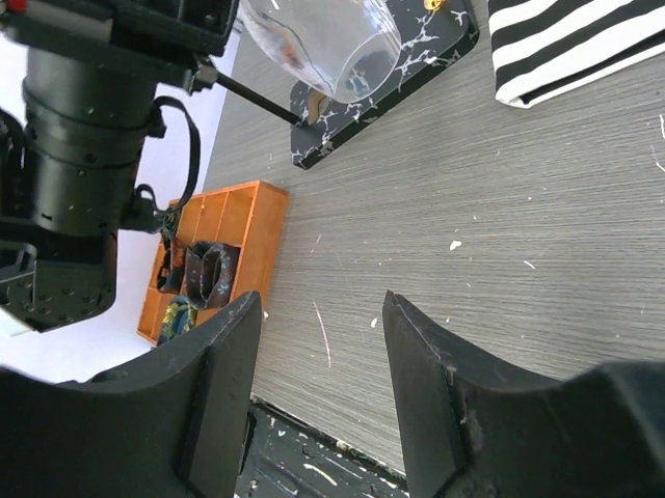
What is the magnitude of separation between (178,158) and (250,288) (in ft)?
1.389

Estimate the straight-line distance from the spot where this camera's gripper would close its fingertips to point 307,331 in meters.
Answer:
0.318

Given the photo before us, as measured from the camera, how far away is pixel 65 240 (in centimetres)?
23.8

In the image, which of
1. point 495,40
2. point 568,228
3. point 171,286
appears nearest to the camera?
point 568,228

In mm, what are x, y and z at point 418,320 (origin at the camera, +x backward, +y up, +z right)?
(-113, -18, 25)

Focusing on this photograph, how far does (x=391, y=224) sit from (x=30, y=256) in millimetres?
290

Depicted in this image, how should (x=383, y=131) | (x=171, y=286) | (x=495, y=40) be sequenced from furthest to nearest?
(x=171, y=286), (x=383, y=131), (x=495, y=40)

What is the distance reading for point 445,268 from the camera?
34.2 centimetres

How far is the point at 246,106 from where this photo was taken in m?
0.740

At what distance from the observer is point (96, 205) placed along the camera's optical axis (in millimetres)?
226

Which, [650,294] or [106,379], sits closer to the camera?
[106,379]

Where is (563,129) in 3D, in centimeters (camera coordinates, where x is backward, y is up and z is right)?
(-29.3, 9.1, 17.2)

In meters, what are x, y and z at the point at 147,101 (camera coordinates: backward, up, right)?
(-0.206, 0.078, -0.092)

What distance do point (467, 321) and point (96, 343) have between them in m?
0.681

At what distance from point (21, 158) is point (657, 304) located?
0.365m

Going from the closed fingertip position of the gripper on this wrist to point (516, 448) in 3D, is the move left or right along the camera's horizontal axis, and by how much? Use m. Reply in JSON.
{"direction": "right", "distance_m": 0.027}

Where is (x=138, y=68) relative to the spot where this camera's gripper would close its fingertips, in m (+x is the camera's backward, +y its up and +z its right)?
(-0.029, 0.099, -0.081)

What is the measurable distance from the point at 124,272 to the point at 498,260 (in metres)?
0.680

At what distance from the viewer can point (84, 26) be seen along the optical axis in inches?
6.39

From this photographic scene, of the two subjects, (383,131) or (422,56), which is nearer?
(422,56)

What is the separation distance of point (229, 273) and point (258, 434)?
196 millimetres

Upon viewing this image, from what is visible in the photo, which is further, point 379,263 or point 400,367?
point 379,263

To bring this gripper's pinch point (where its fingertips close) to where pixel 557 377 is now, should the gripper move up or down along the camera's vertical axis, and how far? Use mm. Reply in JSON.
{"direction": "down", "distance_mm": 62}

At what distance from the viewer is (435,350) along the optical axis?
91 mm

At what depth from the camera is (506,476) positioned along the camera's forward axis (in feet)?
0.187

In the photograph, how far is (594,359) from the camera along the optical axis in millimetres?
246

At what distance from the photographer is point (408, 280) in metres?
0.367
